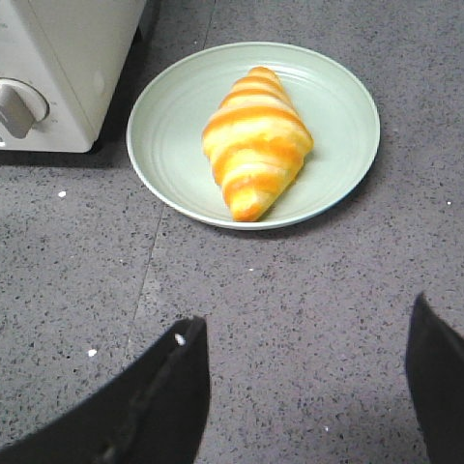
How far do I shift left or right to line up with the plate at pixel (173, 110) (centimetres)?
Around 10.8 centimetres left.

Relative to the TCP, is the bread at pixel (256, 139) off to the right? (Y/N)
N

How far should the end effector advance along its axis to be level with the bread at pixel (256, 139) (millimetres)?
Close to 237 millimetres.

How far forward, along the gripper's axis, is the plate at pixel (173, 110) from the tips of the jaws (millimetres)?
The plate at pixel (173, 110): 311 millimetres.

